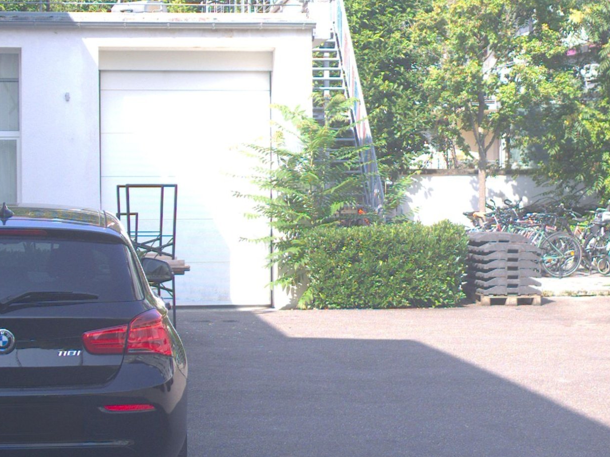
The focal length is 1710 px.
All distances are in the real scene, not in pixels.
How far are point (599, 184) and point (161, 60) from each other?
47.5 feet

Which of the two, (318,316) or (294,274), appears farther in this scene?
(294,274)

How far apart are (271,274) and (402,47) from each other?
38.0 feet

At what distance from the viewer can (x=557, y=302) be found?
23302mm

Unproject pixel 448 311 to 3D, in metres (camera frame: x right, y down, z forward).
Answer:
(1.82, 1.04, 21.55)

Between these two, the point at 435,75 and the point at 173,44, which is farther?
the point at 435,75

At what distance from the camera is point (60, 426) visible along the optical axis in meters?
7.55

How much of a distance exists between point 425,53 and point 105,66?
44.2ft

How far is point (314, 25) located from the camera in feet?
77.5

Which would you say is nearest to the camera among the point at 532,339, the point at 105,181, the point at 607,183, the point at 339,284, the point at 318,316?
the point at 532,339

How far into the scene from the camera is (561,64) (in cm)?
3217

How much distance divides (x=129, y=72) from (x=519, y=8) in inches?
369

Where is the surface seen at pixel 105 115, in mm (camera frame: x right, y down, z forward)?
(-2731, -1540, 23449)

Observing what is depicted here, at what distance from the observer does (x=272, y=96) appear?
24.5 metres

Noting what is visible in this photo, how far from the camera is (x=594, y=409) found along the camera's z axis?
11911mm

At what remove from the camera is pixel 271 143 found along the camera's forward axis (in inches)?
961

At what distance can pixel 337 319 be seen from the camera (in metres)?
20.3

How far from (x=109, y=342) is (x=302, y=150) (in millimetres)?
16175

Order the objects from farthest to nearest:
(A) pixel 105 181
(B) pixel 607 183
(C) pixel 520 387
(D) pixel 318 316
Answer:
(B) pixel 607 183 > (A) pixel 105 181 > (D) pixel 318 316 > (C) pixel 520 387

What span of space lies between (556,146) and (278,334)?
763 inches

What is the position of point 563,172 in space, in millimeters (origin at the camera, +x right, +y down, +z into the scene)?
(5042, -1083, 33216)

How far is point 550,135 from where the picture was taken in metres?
32.7

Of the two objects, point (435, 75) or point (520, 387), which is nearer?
point (520, 387)
